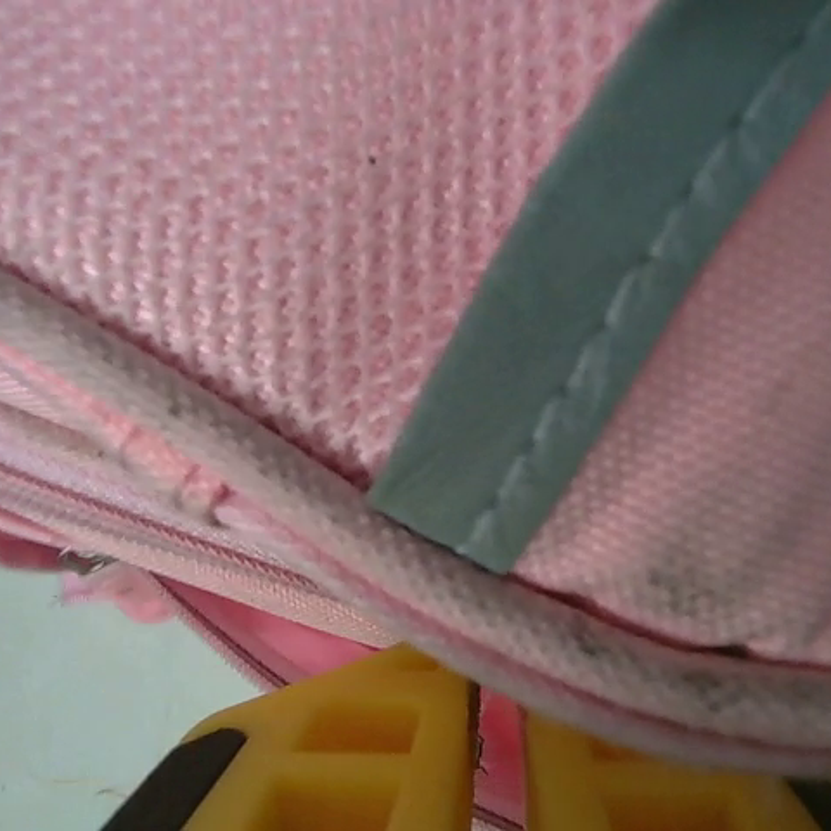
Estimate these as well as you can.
Depth aside, aligning with the bag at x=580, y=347 needs a move of 0.007 m to the right and 0.051 m up.
The bag lies at roughly 0.058 m from the camera.
